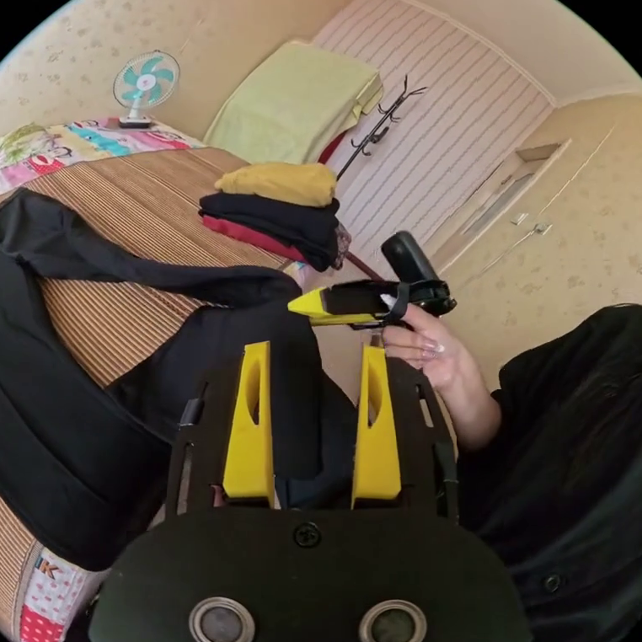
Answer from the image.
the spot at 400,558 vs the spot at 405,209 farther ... the spot at 405,209
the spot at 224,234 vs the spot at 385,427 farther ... the spot at 224,234
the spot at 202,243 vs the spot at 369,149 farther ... the spot at 369,149
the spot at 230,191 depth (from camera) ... 567 millimeters
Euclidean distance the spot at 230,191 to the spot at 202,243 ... 176 millimeters
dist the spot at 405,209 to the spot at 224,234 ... 1933 millimeters
